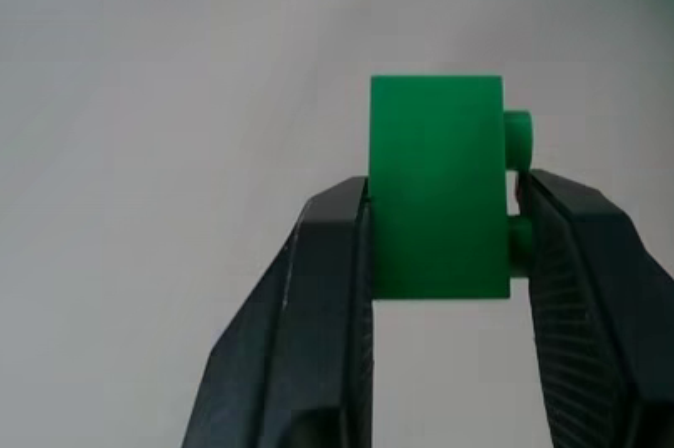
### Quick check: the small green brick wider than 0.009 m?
Yep

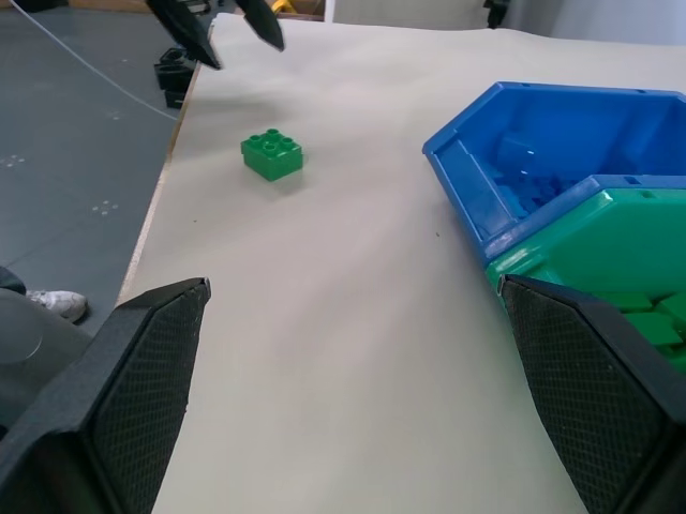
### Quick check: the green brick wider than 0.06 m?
Nope

